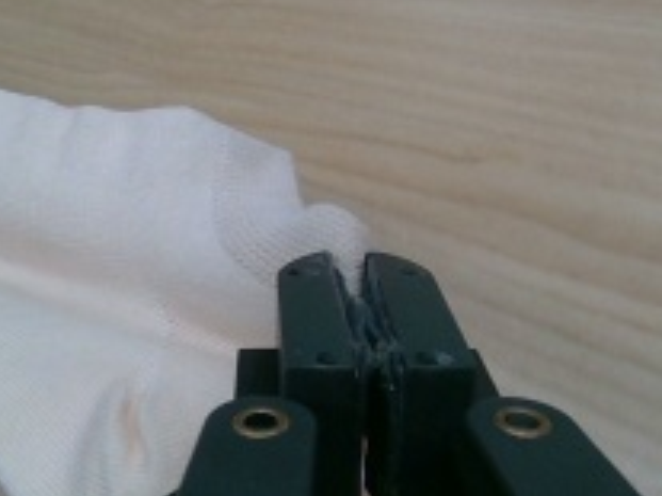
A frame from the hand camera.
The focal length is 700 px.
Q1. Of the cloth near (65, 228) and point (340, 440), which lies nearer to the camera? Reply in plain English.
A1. Point (340, 440) is closer.

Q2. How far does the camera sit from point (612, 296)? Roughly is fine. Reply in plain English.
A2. The depth is 171 millimeters.

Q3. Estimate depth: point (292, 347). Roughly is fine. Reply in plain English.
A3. Estimated at 79 millimeters.

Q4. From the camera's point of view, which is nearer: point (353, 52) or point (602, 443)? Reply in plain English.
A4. Point (602, 443), it seems.

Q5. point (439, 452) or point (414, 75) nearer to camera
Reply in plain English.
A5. Point (439, 452), by the look of it.

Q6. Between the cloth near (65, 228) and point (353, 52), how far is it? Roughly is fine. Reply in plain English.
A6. Approximately 152 millimeters.

